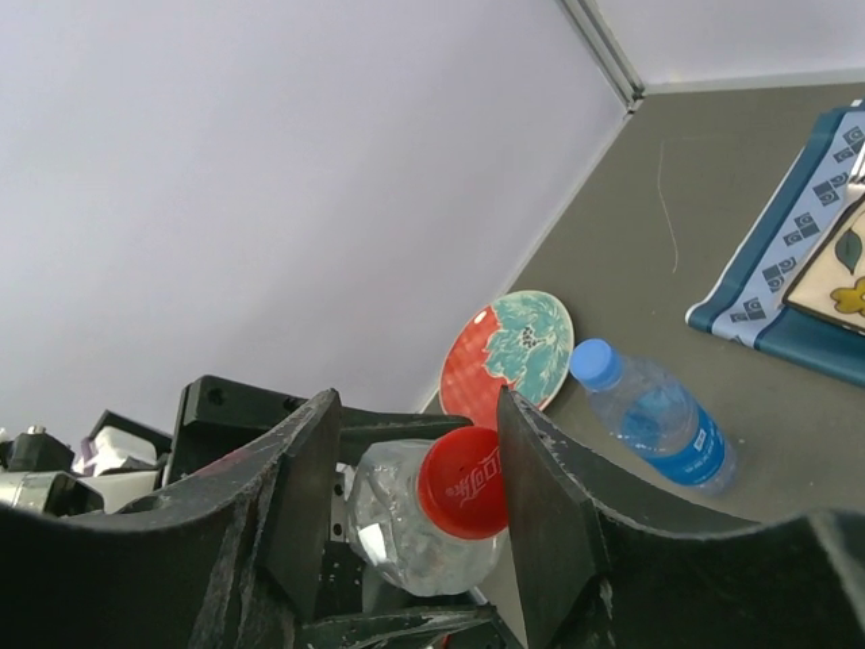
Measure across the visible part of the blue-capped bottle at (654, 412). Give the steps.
Real size ≈ 6.5 cm
Opposite edges: (626, 446), (680, 383)
Size in pixels = √((680 − 626)² + (446 − 383)²) = 83 px
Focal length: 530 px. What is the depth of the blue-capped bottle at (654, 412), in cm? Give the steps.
Depth = focal length × real size / size in pixels = 530 × 6.5 / 83 = 41.5 cm
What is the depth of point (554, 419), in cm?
63.2
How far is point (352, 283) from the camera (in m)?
0.769
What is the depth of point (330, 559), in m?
0.244
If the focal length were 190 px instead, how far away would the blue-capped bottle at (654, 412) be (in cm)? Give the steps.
Depth = focal length × real size / size in pixels = 190 × 6.5 / 83 = 14.9 cm
